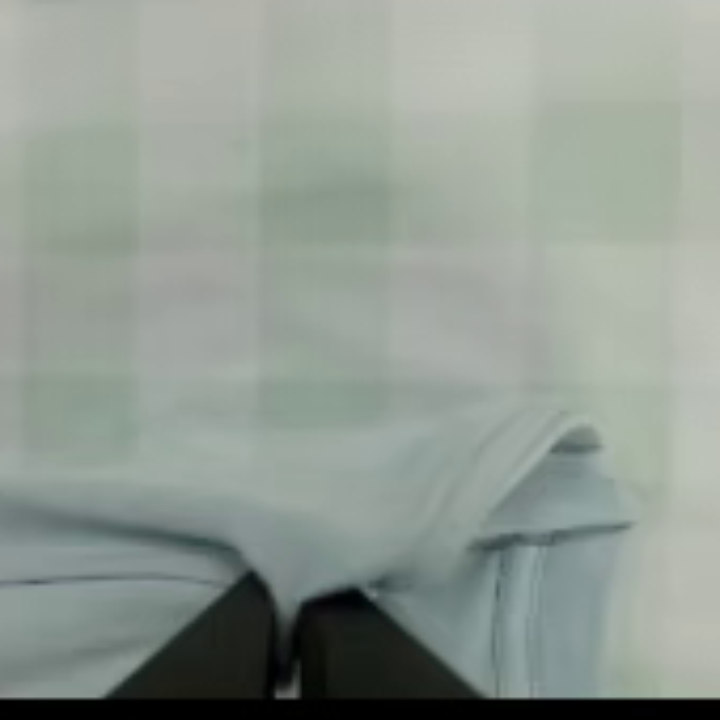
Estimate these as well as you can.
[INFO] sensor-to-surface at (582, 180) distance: 282 millimeters
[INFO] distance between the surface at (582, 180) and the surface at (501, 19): 52 millimeters
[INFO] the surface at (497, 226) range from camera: 285 millimeters
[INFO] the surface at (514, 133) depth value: 285 millimeters
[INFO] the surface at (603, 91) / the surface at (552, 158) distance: 23 millimeters
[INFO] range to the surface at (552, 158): 284 millimeters
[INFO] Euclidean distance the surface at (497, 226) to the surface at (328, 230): 49 millimeters
